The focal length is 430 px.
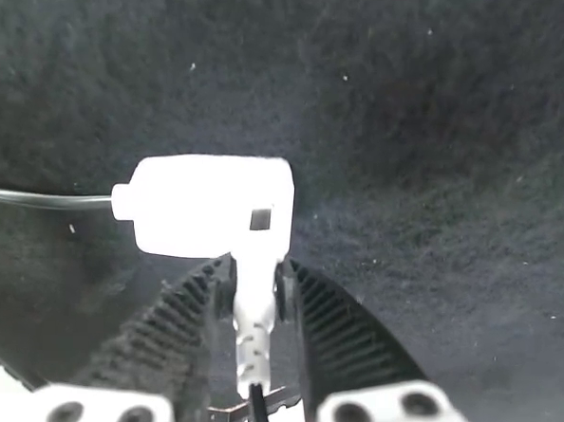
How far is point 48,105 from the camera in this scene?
11.9 centimetres

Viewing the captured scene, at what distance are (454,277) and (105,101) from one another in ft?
0.459

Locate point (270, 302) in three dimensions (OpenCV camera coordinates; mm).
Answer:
(-3, 27, 127)

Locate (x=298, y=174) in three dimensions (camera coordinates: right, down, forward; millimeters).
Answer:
(5, -12, 136)

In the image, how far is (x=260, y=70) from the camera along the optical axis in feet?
0.367

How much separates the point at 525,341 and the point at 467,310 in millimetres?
44

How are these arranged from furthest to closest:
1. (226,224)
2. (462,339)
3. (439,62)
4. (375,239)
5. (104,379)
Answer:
1. (462,339)
2. (375,239)
3. (226,224)
4. (439,62)
5. (104,379)

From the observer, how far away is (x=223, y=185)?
0.132m

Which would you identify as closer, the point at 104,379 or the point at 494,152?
the point at 104,379

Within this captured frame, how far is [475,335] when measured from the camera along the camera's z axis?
7.95 inches

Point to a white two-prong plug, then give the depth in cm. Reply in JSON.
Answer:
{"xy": [255, 310], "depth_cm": 12.4}

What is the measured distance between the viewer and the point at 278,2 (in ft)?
0.328

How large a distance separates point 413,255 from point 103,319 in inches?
5.39

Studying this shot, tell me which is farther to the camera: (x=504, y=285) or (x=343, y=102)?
(x=504, y=285)

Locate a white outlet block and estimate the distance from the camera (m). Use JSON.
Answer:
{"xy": [211, 207], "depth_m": 0.133}

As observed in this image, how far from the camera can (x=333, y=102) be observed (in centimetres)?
11.8

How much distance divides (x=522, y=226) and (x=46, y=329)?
0.672 ft

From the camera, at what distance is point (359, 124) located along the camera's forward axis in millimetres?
123

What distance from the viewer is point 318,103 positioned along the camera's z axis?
0.118m
